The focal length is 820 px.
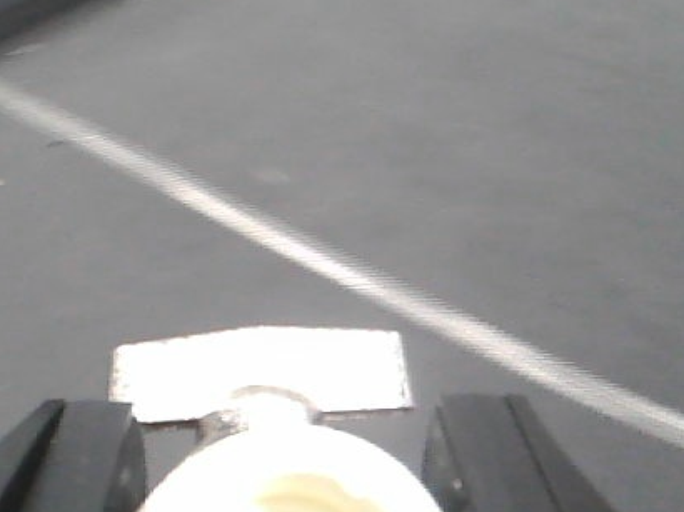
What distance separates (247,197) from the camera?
2.411 feet

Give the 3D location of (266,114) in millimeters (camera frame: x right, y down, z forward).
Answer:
(-78, -145, 831)

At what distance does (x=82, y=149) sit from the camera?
0.771 meters

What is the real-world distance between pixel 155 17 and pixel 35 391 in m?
0.581

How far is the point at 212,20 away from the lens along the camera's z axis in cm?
97.8

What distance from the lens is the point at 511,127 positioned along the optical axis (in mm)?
824

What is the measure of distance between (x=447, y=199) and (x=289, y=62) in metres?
0.282

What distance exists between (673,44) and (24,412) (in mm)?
791

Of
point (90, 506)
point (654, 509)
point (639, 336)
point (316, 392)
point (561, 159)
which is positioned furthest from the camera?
point (561, 159)

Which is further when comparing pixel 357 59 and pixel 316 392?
pixel 357 59

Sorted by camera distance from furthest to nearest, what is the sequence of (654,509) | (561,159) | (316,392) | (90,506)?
1. (561,159)
2. (654,509)
3. (316,392)
4. (90,506)

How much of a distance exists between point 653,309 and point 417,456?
24.1cm

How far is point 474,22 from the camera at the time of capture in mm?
980

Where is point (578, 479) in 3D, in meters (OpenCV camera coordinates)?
(0.028, 0.027, 0.105)

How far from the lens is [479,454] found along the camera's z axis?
10.6cm

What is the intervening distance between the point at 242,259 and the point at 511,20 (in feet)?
1.669

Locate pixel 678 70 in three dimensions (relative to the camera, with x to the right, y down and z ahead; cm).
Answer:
(35.8, -20.0, 91.2)

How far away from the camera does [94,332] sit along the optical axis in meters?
0.593

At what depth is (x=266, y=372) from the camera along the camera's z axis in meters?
0.182

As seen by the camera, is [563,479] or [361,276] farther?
[361,276]

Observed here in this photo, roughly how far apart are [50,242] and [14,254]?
31 millimetres

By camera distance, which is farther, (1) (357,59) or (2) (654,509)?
(1) (357,59)

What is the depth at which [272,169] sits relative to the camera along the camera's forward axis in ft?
2.520
